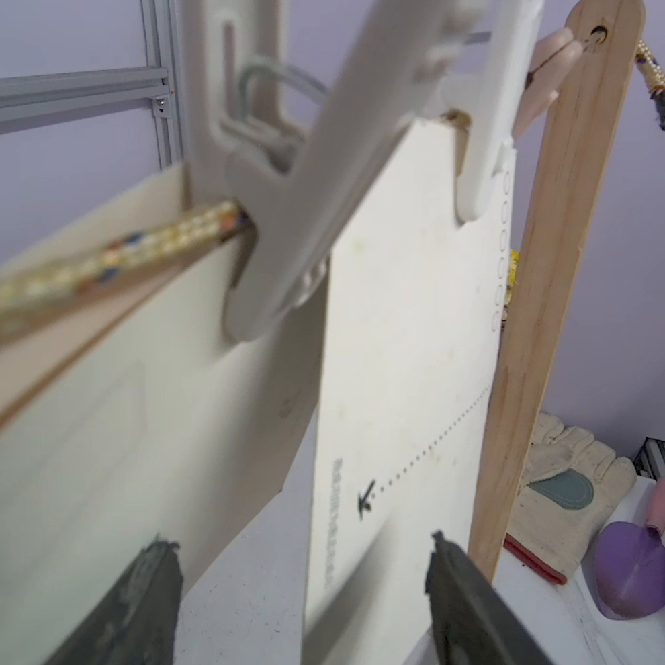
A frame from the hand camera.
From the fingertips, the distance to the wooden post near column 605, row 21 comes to 21 cm.
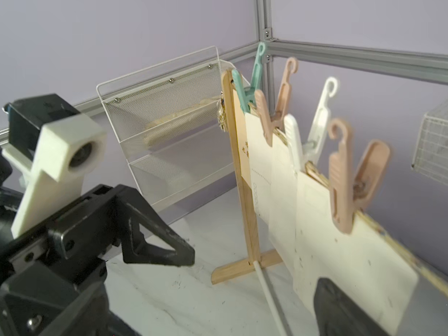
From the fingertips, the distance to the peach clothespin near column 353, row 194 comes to 11 cm.
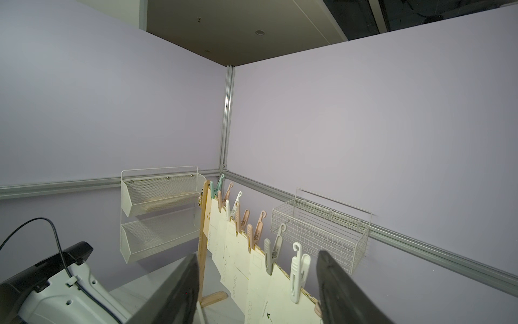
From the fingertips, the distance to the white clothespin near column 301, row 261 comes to 18 cm.
